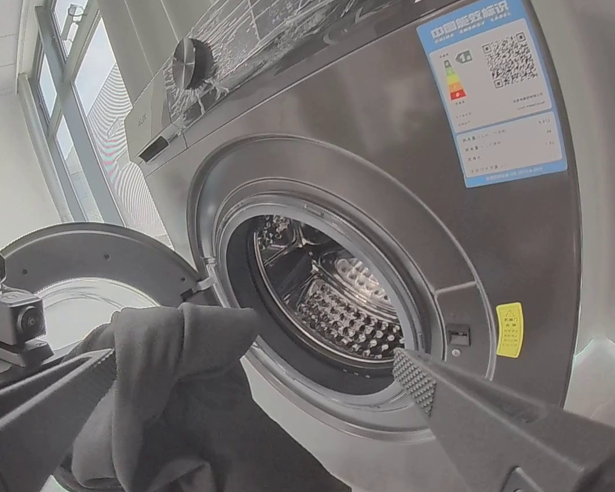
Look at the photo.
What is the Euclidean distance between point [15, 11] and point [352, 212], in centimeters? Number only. 351.7
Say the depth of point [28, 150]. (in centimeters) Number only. 251.4
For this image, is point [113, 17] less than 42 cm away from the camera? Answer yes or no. No.
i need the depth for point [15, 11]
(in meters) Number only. 1.369
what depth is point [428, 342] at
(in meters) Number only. 0.287
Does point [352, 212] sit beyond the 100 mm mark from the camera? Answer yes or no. Yes.
